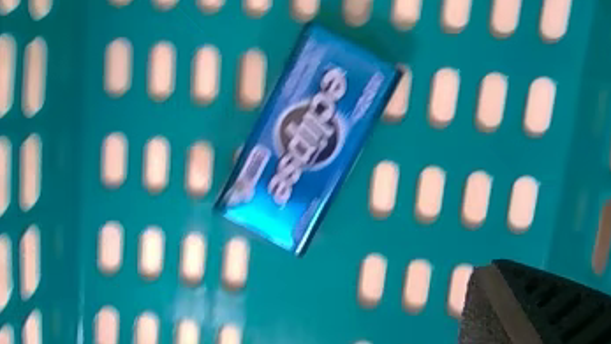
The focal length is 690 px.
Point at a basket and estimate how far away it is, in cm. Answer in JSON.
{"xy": [0, 32], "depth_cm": 22.3}
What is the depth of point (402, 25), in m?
0.258
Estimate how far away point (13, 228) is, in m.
0.245
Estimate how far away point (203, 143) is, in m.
0.276
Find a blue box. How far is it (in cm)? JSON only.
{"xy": [328, 97], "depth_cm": 24.4}
